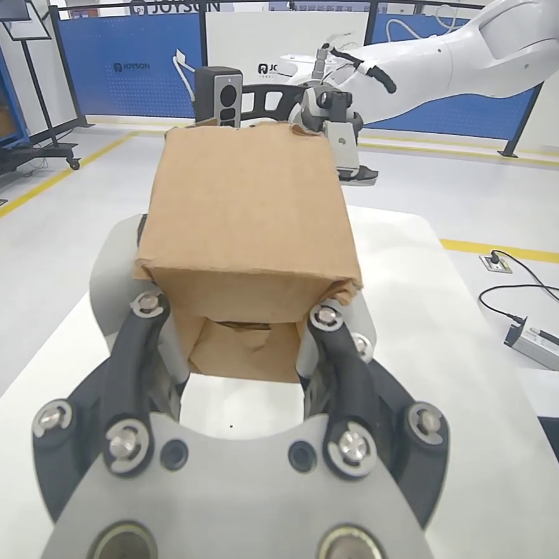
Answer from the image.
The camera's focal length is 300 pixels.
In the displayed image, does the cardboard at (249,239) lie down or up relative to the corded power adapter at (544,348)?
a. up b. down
a
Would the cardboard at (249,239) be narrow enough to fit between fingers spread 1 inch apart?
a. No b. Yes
a
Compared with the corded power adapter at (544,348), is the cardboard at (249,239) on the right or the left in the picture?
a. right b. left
b
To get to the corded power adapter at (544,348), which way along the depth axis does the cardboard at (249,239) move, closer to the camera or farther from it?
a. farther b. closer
a
